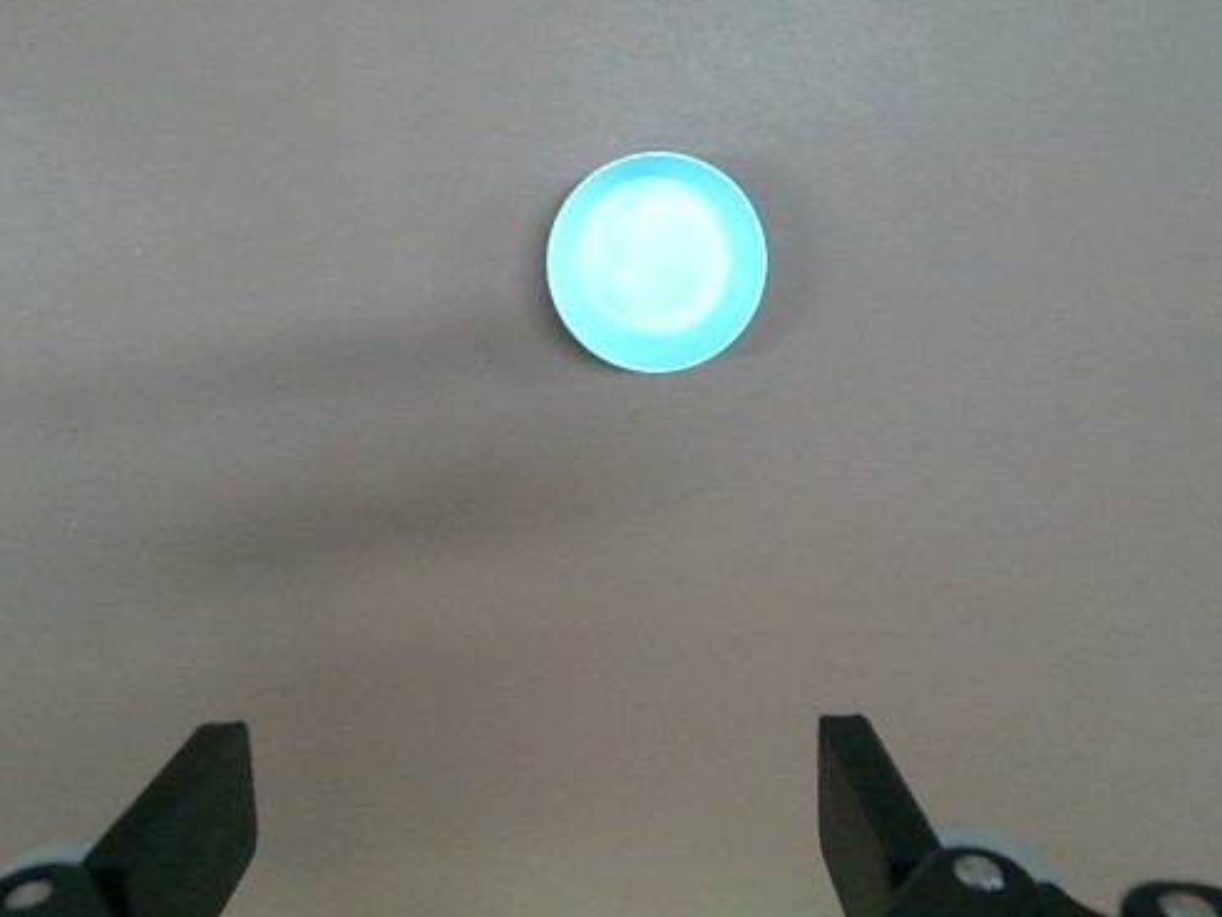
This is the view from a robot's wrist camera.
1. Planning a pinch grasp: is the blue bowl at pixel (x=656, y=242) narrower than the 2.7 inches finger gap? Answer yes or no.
no
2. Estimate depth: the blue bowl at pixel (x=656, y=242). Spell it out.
twenty-two inches
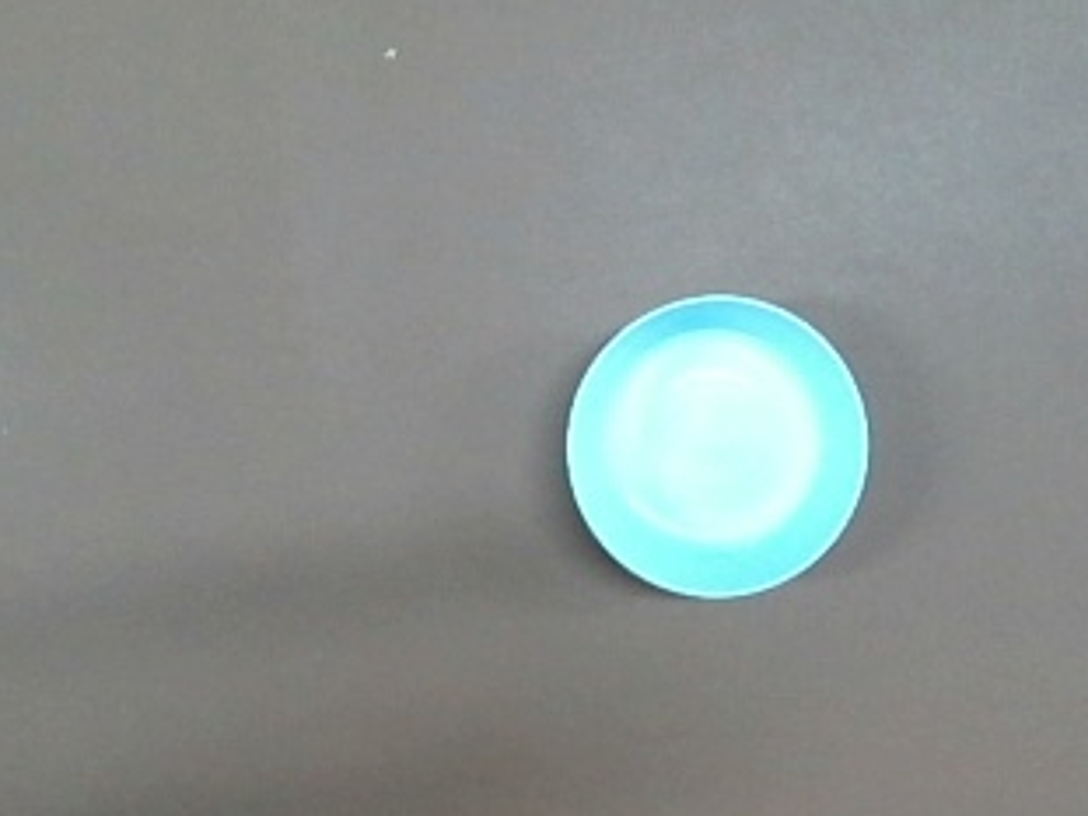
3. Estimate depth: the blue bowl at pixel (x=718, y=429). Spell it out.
twenty-three inches
